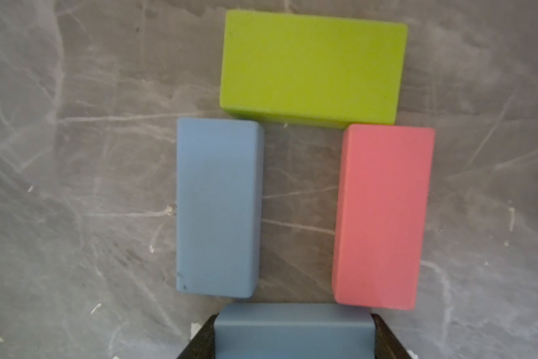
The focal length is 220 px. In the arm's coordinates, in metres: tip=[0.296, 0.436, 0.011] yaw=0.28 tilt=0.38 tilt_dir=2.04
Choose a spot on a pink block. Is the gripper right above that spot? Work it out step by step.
Pink block: at (384, 217)
Going straight down, the gripper lands at: (292, 327)
Gap right in the picture: about 0.031 m
Gap up in the picture: about 0.047 m
Picture right, in the arm's axes = (cos(yaw), sin(yaw)) = (cos(0.28), sin(0.28)) = (0.961, 0.276)
Picture up, in the arm's axes = (-sin(yaw), cos(yaw)) = (-0.276, 0.961)
Move = gap right * picture right + gap up * picture up = 0.031 * (0.961, 0.276) + 0.047 * (-0.276, 0.961) = (0.017, 0.054) m
Goal = tip + move = (0.296, 0.436) + (0.017, 0.054) = (0.313, 0.490) m
Distance to move = sqrt(0.017^2 + 0.054^2) = 0.057 m
Lined up (within 0.02 m)? 0.057 >= 0.02, so no
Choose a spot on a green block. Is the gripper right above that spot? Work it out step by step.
Green block: at (311, 67)
Going straight down, the gripper lands at: (292, 327)
Gap right in the picture: about 0.007 m
Gap up in the picture: about 0.092 m
Picture right, in the arm's axes = (cos(yaw), sin(yaw)) = (cos(0.28), sin(0.28)) = (0.961, 0.276)
Picture up, in the arm's axes = (-sin(yaw), cos(yaw)) = (-0.276, 0.961)
Move = gap right * picture right + gap up * picture up = 0.007 * (0.961, 0.276) + 0.092 * (-0.276, 0.961) = (-0.019, 0.090) m
Goal = tip + move = (0.296, 0.436) + (-0.019, 0.090) = (0.277, 0.526) m
Distance to move = sqrt((-0.019)^2 + 0.090^2) = 0.092 m
Lined up (within 0.02 m)? 0.092 >= 0.02, so no
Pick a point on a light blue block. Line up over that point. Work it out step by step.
Light blue block: at (219, 207)
Going straight down, the gripper lands at: (292, 327)
Gap right in the picture: about -0.025 m
Gap up in the picture: about 0.049 m
Picture right, in the arm's axes = (cos(yaw), sin(yaw)) = (cos(0.28), sin(0.28)) = (0.961, 0.276)
Picture up, in the arm's axes = (-sin(yaw), cos(yaw)) = (-0.276, 0.961)
Move = gap right * picture right + gap up * picture up = -0.025 * (0.961, 0.276) + 0.049 * (-0.276, 0.961) = (-0.038, 0.040) m
Goal = tip + move = (0.296, 0.436) + (-0.038, 0.040) = (0.258, 0.476) m
Distance to move = sqrt((-0.038)^2 + 0.040^2) = 0.055 m
Lined up before the move (within 0.02 m)? 0.055 >= 0.02, so no
